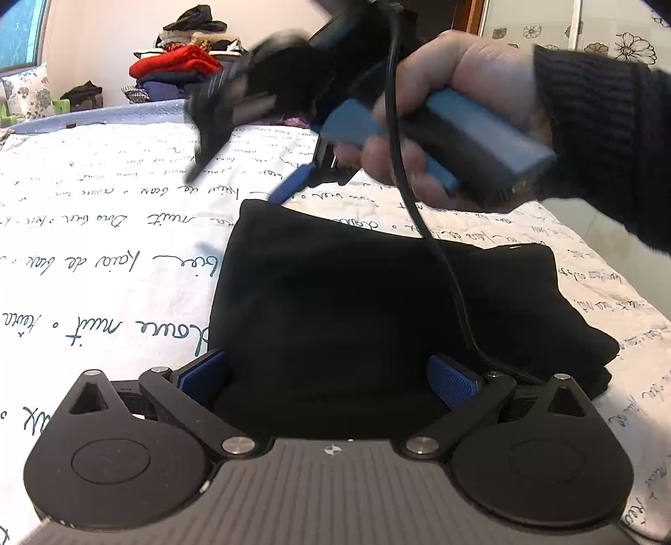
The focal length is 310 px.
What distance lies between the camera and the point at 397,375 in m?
0.142

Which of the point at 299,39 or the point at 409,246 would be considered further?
the point at 409,246

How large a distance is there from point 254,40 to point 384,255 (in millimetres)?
2539

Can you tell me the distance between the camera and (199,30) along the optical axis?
1.454 metres

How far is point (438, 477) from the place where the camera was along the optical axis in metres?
0.050

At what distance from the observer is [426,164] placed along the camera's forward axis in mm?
126

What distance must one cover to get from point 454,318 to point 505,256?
0.346ft

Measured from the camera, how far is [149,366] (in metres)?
0.132

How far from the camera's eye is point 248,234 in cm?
22.8

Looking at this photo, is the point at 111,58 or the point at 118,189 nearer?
the point at 118,189

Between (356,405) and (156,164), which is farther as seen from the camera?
(156,164)

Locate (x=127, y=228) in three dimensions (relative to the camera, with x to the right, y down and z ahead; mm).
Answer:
(-174, -45, 223)

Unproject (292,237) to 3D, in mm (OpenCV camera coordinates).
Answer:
(-30, -33, 231)

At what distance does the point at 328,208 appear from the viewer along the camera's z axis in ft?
1.040

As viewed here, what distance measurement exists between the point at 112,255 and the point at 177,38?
2.236 m

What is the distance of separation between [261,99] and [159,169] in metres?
0.287

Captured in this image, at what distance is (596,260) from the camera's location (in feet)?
1.244
